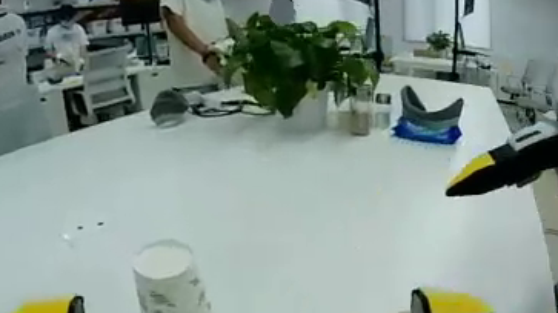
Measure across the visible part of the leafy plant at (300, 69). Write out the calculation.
Physical size: about 20.1 cm
Opposite edges: (298, 103), (305, 23)
Size in the image = sqrt((305 - 298)^2 + (103 - 23)^2) = 80 px
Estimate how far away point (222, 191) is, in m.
0.547
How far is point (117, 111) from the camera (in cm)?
296.3
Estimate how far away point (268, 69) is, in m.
0.758
